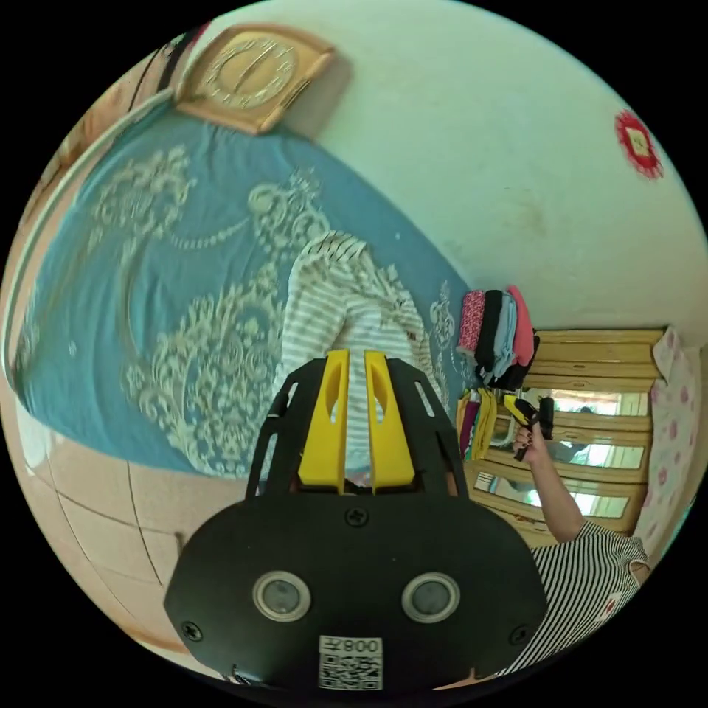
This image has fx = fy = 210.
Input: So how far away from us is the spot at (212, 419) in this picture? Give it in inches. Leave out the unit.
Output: 15.3
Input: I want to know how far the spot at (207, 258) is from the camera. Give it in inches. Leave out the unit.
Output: 14.6
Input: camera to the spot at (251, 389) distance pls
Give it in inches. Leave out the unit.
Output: 17.8
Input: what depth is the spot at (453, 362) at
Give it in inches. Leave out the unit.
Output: 42.8
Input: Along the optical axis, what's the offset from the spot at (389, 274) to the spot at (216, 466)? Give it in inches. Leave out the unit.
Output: -13.2
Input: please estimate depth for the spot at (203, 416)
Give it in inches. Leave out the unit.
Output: 14.8
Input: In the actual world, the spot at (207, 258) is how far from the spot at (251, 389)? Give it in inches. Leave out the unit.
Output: 12.8
